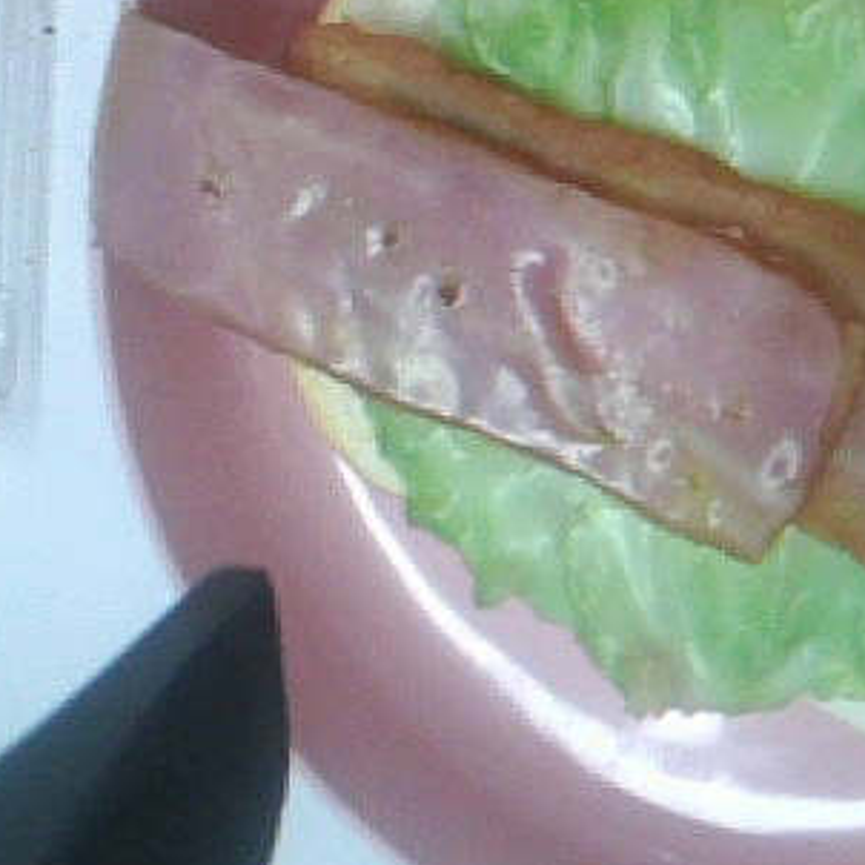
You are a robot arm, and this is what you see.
Judging by the image, how wide do you think the bacon strip near (368, 242) is, in mm?

about 40 millimeters

What's the distance to the lettuce near (731, 35) from the camera position, in mm?

about 188 millimeters

